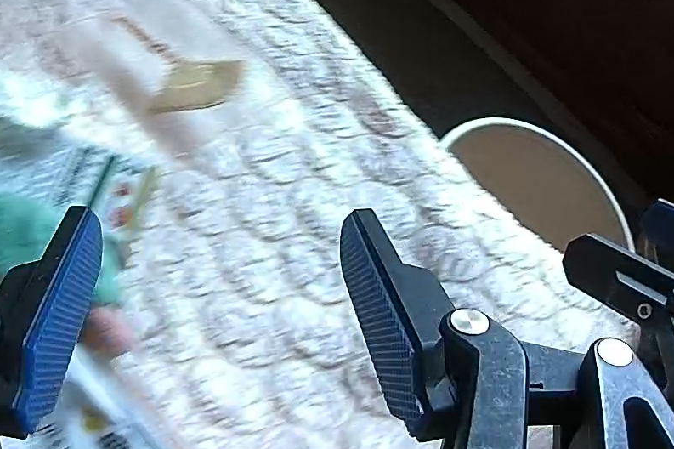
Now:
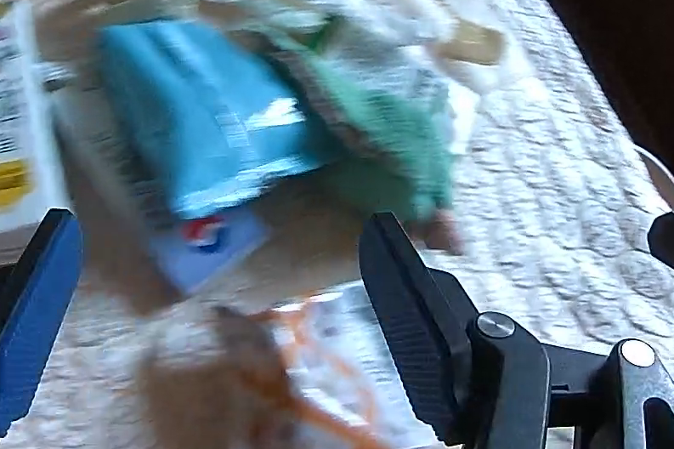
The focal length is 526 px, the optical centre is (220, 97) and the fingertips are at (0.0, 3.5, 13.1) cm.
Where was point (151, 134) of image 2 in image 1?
out of view
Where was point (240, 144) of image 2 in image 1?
out of view
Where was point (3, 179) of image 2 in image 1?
out of view
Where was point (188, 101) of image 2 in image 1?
out of view
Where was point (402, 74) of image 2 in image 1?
[60, 160]
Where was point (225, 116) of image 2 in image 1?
out of view
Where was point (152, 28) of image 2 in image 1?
out of view
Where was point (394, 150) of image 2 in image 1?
out of view
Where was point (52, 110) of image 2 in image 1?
out of view
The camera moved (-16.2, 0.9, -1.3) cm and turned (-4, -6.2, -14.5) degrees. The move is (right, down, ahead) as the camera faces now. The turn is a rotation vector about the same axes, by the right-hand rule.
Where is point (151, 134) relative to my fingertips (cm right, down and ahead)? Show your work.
In image 1: out of view, so can't triangulate
Depth ≈ 21.2 cm
Right of the camera = (x − centre x) × depth / focal length = (151 − 220) × 21.2 / 526 = -2.8 cm
Down from the camera = (y − centre y) × depth / focal length = (134 − 97) × 21.2 / 526 = 1.5 cm
From the fingertips = (right, down, depth) − fingertips = (-2.8, 1.5, 21.2) − (0.0, 3.5, 13.1) = (-2.8, -2.0, 8.1) cm
Between the fingers? no
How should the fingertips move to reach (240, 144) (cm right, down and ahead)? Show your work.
In image 1: out of view, so can't triangulate
Depth ≈ 21.0 cm
Right of the camera = (x − centre x) × depth / focal length = (240 − 220) × 21.0 / 526 = 0.8 cm
Down from the camera = (y − centre y) × depth / focal length = (144 − 97) × 21.0 / 526 = 1.9 cm
From the fingertips = (right, down, depth) − fingertips = (0.8, 1.9, 21.0) − (0.0, 3.5, 13.1) = (0.8, -1.6, 7.9) cm
Between the fingers? no
